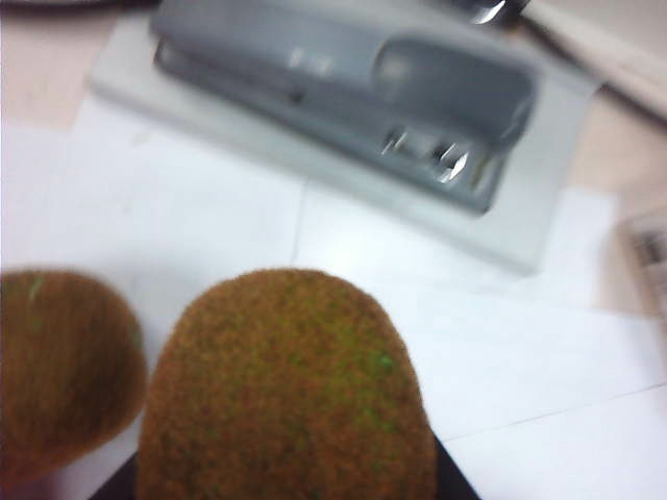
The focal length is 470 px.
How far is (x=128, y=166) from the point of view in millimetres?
171

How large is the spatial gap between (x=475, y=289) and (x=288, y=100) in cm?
10.2

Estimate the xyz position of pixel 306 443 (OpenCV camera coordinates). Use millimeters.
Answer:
(-5, 31, 75)

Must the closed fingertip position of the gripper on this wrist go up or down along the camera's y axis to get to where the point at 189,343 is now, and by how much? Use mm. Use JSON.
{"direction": "up", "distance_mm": 21}

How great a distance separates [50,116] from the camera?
0.554 feet

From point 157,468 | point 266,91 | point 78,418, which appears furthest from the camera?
point 266,91

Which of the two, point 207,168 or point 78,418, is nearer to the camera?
point 78,418

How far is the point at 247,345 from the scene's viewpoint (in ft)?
0.263

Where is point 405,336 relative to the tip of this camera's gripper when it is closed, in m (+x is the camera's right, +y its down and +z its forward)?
(0.034, -0.003, 0.086)

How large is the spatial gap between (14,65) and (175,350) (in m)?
0.148

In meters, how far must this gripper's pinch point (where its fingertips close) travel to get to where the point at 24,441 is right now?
0.072

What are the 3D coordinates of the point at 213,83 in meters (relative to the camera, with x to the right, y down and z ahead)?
(-0.045, -0.059, 0.169)

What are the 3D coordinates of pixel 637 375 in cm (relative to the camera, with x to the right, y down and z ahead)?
(12.3, 5.2, 19.6)

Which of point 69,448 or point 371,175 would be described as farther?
point 371,175

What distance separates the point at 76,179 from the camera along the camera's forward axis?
0.551ft

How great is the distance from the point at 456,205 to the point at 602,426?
107 millimetres

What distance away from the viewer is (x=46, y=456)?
0.121 meters

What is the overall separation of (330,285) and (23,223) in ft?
0.427

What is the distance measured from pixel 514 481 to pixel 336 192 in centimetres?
13.0

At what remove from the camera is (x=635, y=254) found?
202mm

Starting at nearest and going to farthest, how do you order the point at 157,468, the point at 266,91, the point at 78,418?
the point at 157,468
the point at 78,418
the point at 266,91

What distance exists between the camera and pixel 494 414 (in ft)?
0.604

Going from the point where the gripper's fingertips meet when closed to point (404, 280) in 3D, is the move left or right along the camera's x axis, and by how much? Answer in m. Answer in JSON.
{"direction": "right", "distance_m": 0.034}

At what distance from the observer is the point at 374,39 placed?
141mm

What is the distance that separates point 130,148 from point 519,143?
0.149 m

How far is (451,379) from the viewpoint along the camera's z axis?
0.183 m

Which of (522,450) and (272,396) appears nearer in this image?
(272,396)
